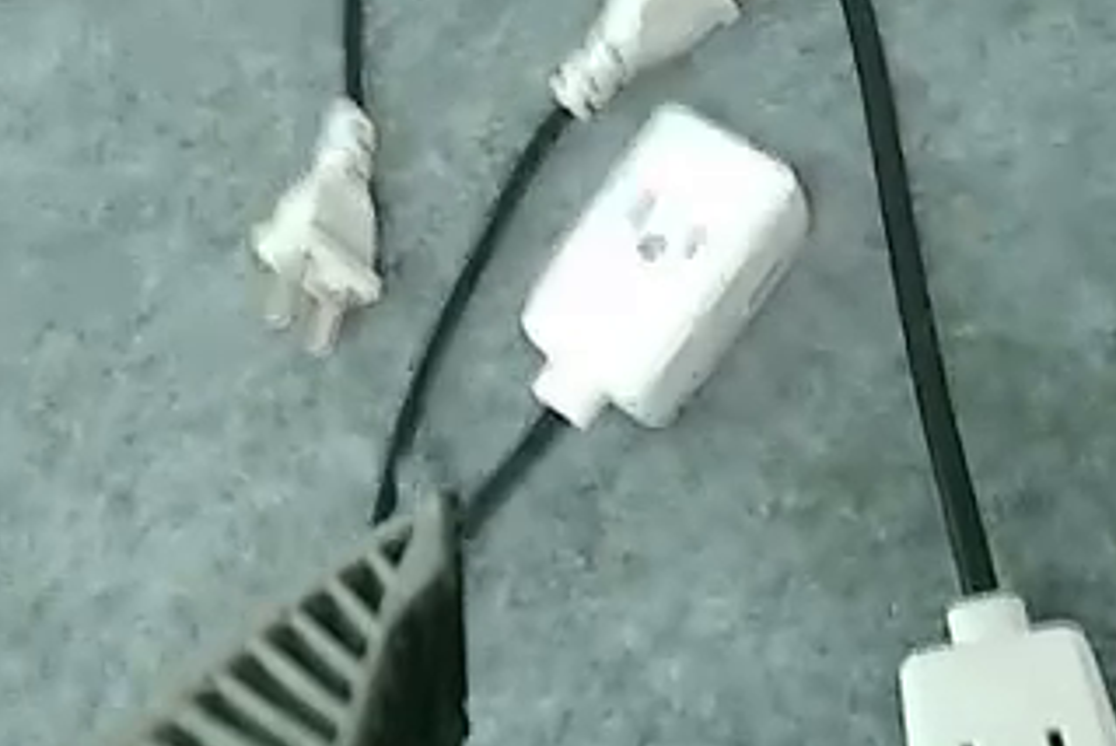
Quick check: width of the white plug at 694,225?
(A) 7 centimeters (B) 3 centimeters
(B)
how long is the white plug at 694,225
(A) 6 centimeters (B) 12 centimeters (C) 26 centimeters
(A)
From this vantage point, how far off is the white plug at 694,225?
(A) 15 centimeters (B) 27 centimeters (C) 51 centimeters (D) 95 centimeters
(B)
